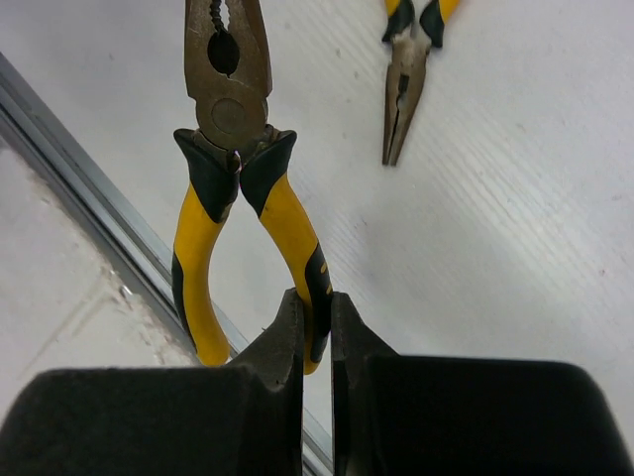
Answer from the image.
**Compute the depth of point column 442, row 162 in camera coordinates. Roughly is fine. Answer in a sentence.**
The camera is separated from point column 442, row 162 by 9 inches.

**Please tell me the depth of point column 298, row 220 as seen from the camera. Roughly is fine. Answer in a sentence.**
As far as I can tell, point column 298, row 220 is 5 inches from the camera.

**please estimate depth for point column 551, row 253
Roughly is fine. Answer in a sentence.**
Point column 551, row 253 lies at roughly 9 inches from the camera.

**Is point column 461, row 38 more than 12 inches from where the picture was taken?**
No

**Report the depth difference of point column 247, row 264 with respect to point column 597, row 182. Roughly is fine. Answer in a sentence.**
Seen from the camera, point column 247, row 264 lies further off than point column 597, row 182 by about 2 inches.

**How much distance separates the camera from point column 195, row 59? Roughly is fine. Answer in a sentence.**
The camera is separated from point column 195, row 59 by 4 inches.

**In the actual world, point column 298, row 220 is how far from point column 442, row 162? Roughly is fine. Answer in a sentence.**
The real-world distance between point column 298, row 220 and point column 442, row 162 is approximately 5 inches.

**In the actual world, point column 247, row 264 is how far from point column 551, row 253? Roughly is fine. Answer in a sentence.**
As the crow flies, point column 247, row 264 to point column 551, row 253 is 7 inches.

